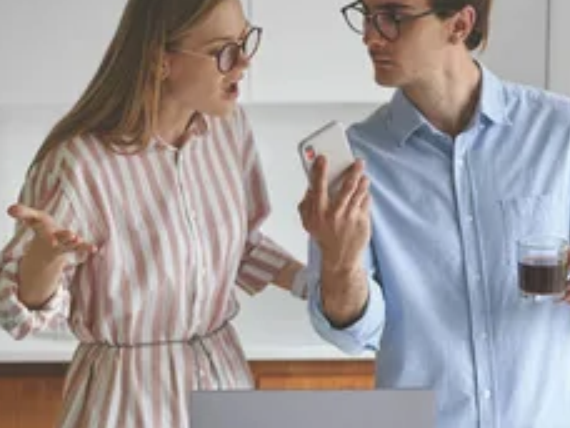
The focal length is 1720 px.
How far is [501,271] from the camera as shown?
9.46 feet

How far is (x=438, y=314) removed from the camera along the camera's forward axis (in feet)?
9.48

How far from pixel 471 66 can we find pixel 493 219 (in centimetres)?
27

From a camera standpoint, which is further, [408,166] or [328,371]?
[328,371]

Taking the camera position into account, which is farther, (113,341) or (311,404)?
(113,341)

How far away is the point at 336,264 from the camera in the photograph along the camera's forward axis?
2.65 metres

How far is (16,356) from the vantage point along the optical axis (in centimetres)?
394

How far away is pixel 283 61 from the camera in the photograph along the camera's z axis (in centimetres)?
414

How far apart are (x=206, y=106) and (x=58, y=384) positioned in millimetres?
1242

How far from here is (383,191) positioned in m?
2.92

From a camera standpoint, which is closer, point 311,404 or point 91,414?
point 311,404

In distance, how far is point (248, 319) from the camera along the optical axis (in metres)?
4.36

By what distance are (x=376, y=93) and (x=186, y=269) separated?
1.36 metres

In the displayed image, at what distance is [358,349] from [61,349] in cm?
133

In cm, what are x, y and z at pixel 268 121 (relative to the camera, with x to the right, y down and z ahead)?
(-4, -24, 455)

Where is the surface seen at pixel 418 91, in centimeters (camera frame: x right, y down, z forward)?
(22, -21, 292)

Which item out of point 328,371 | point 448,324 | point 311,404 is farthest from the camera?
point 328,371

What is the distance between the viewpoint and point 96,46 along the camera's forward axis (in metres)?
4.10

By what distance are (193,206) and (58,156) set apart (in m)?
0.25

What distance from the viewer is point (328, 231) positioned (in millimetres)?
2610

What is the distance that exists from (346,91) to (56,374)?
98 cm

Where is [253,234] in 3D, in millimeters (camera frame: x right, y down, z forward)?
(-58, 37, 3153)

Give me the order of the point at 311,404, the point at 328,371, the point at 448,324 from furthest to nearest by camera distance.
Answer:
the point at 328,371 → the point at 448,324 → the point at 311,404
